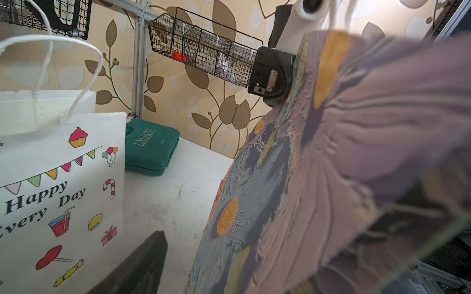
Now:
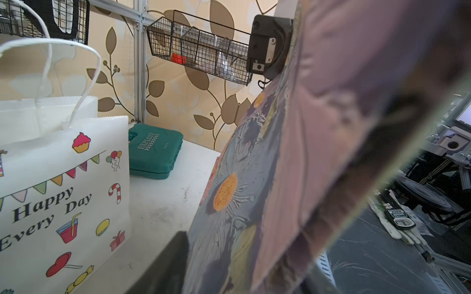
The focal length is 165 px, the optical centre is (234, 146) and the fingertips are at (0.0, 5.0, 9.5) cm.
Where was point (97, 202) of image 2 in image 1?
[91, 197]
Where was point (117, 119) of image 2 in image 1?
[115, 116]
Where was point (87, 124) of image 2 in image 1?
[85, 119]
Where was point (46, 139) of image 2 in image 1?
[43, 133]
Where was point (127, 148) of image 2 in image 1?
[124, 144]
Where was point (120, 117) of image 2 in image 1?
[118, 114]
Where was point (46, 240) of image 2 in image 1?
[38, 233]
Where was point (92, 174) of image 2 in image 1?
[88, 169]
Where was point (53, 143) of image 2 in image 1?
[49, 136]
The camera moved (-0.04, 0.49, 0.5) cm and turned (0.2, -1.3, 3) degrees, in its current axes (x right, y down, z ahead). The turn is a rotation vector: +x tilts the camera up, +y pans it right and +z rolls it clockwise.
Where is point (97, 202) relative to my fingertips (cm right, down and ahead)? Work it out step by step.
Match in image 1: (91, 197)
Lens distortion: small
With the camera's turn undone = (91, 197) rotated by (-0.2, 1.3, -3) degrees = (100, 204)
Shift in x = 100 - 97 = 3 px, too small to triangulate
Depth ≈ 25.1 cm
Right of the camera ≈ -21.0 cm
Down from the camera ≈ 8.0 cm
Offset = (right, down, depth) - fingertips = (-21.0, 8.0, 25.1) - (0.0, 5.0, 9.5) = (-21.0, 3.0, 15.6) cm
Between the fingers? no
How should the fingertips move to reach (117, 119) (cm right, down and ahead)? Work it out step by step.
Match in image 1: (115, 116)
Lens distortion: small
With the camera's turn undone = (115, 116) rotated by (-0.2, 1.3, -3) degrees = (119, 123)
Shift in y = 123 - 119 = 4 px, too small to triangulate
Depth ≈ 23.4 cm
Right of the camera ≈ -16.8 cm
Down from the camera ≈ -3.6 cm
Offset = (right, down, depth) - fingertips = (-16.8, -3.6, 23.4) - (0.0, 5.0, 9.5) = (-16.8, -8.6, 13.9) cm
Between the fingers? no
